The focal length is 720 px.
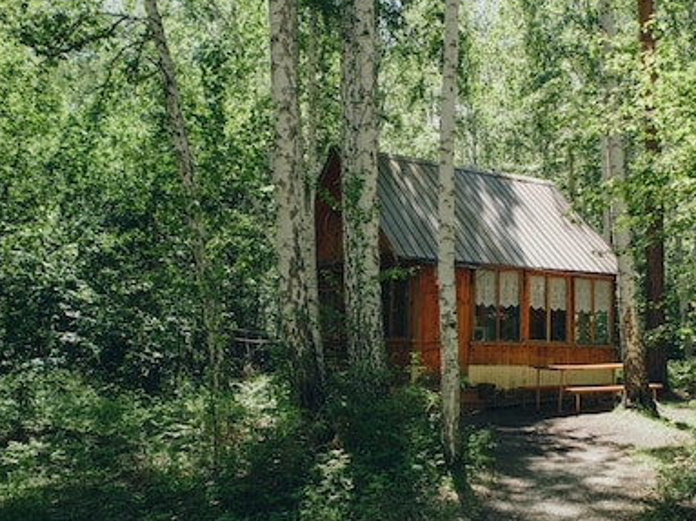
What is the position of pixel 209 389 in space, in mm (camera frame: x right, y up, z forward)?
(-1600, -1512, 8475)

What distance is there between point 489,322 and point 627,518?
8.65 m

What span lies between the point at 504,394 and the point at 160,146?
950cm

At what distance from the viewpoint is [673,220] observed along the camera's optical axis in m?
7.81

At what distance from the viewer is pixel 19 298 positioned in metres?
11.2

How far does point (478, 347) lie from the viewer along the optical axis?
49.6 feet

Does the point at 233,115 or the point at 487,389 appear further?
the point at 233,115

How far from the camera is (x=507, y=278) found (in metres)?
15.7

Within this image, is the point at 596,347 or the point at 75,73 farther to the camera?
the point at 75,73

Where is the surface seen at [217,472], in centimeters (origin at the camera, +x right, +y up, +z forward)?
(-144, -236, 799)

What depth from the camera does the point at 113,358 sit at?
14.3 meters

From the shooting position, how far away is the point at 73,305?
40.6 ft

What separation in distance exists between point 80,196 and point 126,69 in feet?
18.8

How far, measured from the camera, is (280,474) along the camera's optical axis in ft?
25.2

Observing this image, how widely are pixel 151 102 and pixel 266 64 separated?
3.42 m

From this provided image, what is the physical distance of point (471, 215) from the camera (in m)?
16.3

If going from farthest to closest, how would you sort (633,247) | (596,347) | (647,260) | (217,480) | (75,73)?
(75,73) → (596,347) → (647,260) → (633,247) → (217,480)

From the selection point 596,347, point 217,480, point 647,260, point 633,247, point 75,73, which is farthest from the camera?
point 75,73

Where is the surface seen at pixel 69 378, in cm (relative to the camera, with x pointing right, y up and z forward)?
(-420, -180, 1120)

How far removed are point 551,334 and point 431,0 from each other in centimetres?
783

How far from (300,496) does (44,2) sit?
8.27m

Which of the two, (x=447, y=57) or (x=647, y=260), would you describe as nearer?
(x=447, y=57)

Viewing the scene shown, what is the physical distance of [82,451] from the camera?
8974 mm
